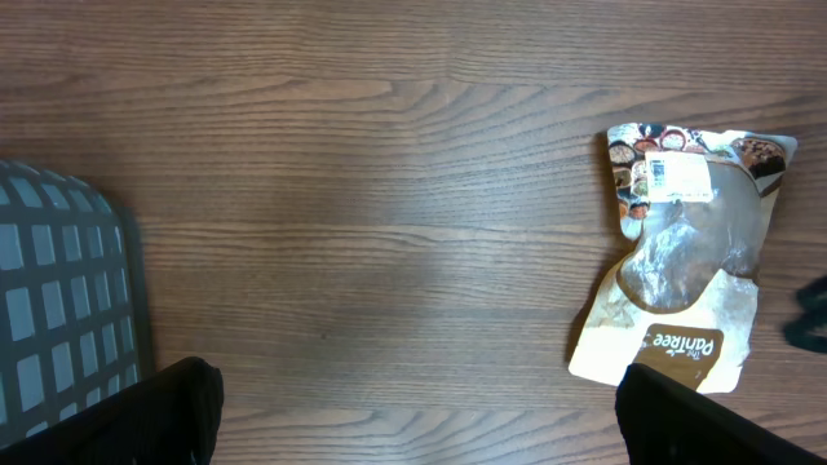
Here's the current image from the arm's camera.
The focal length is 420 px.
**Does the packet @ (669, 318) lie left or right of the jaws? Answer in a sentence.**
To reach the packet @ (669, 318), the hand has to go right.

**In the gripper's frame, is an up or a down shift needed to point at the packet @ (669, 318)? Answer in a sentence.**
To aim directly at the packet @ (669, 318), the end effector must shift, in its own frame, down.

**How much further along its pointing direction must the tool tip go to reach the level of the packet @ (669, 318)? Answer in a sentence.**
The approach depth from the fingertips to the packet @ (669, 318) is about 20.0 centimetres.

